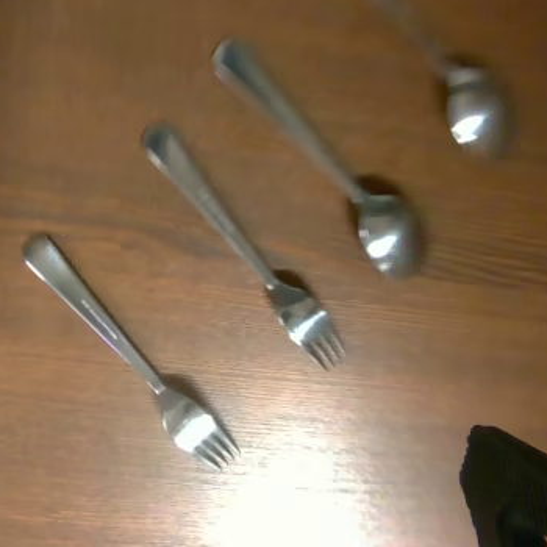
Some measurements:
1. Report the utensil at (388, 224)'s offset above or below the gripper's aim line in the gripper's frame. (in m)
0.038 down
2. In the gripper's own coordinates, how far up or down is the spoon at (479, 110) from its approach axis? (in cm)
2.7 up
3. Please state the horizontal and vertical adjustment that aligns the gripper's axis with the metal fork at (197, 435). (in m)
0.013 to the left / 0.162 down
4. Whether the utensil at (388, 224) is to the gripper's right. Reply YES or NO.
YES
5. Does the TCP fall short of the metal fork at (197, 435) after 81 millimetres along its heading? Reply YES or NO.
YES
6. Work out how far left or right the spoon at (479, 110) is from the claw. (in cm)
16.4 to the right
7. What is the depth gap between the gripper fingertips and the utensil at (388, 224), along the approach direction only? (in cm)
22.8
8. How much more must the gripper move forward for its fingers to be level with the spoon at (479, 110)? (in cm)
25.9
